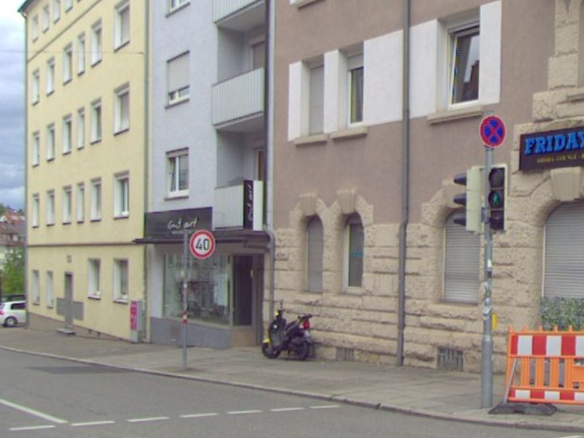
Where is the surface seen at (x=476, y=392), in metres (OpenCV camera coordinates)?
(2.82, 2.53, 12.93)

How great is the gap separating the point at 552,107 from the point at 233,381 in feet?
24.1

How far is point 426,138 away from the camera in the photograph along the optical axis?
1705cm

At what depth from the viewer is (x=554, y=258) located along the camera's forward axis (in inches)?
570

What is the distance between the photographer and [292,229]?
21.0 meters

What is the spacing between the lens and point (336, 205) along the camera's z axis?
1954 centimetres

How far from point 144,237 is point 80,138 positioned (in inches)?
388

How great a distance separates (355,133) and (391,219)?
2.20 meters

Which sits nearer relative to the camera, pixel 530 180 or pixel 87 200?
pixel 530 180

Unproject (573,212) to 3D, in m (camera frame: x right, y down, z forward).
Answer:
(4.69, -0.11, 14.18)

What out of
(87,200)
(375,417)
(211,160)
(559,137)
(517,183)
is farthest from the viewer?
(87,200)

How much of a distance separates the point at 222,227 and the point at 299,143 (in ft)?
14.8

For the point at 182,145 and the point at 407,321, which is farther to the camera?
the point at 182,145

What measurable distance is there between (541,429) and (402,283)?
7354mm

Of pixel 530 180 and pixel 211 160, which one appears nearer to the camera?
pixel 530 180

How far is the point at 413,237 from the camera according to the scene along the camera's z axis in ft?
56.6

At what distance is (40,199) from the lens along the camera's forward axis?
140ft

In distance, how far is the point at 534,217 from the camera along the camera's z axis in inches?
576

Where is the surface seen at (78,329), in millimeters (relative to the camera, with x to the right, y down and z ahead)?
(-8702, 4429, 36459)

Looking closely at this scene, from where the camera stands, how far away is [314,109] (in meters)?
20.9

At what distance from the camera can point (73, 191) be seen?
3734 centimetres

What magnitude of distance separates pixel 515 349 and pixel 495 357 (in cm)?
400

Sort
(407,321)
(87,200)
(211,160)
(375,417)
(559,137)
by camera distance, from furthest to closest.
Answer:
(87,200) > (211,160) > (407,321) > (559,137) > (375,417)
